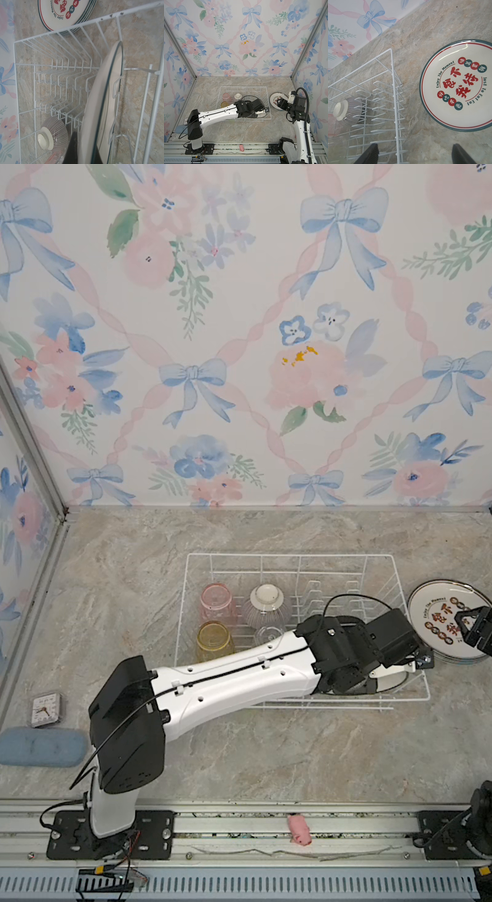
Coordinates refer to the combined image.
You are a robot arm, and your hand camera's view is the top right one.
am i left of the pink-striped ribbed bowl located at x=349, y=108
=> No
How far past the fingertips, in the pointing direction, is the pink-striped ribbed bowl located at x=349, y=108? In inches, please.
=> Roughly 9.6 in.
